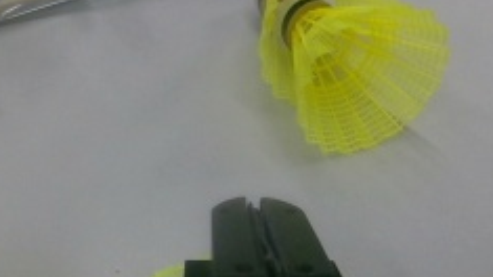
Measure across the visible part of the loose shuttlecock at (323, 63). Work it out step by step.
Real size ≈ 6.2 cm
Edges: (278, 96), (408, 4)
Size in the image = sqrt((408 - 278)^2 + (96 - 4)^2) = 159 px
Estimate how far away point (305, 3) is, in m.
0.206
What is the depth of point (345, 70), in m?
0.215
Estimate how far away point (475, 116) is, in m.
0.209
